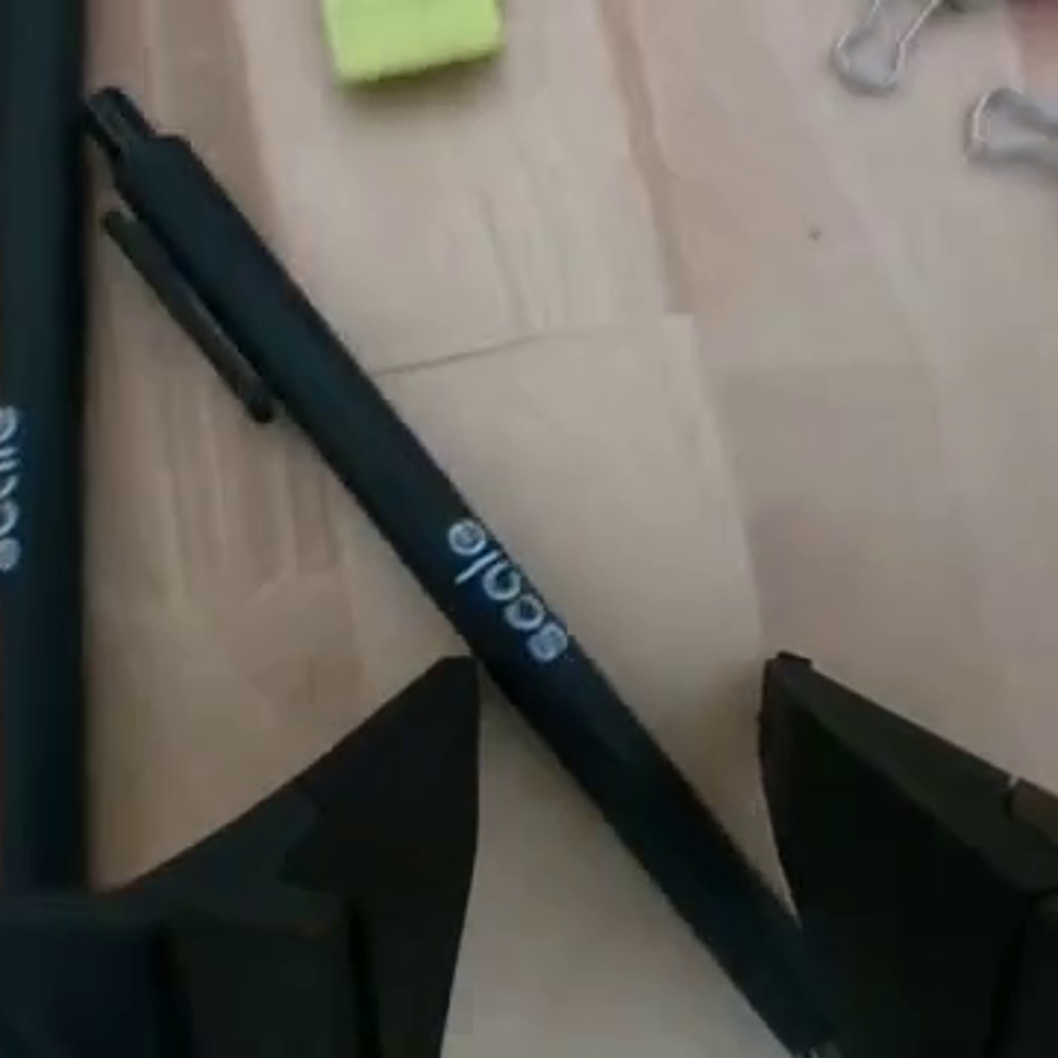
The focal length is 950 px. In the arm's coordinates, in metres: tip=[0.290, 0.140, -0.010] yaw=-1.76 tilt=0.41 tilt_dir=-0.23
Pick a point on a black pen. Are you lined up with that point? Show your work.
Black pen: pixel (189, 239)
Spot straight below the gripper: (616, 697)
Gap right in the image ≈ -0.049 m
Gap up in the image ≈ 0.052 m
Image right, in the arm's axes = (cos(yaw), sin(yaw)) = (cos(-1.76), sin(-1.76)) = (-0.188, -0.982)
Image up, in the arm's axes = (-sin(yaw), cos(yaw)) = (0.982, -0.188)
Move = gap right × image right + gap up × image up = -0.049 × (-0.188, -0.982) + 0.052 × (0.982, -0.188) = (0.060, 0.038) m
Goal = tip + move = (0.290, 0.140) + (0.060, 0.038) = (0.350, 0.178) m
Length of the move = √(0.060² + 0.038²) = 0.071 m
Lined up (within 0.02 m)? 0.071 ≥ 0.02, so no
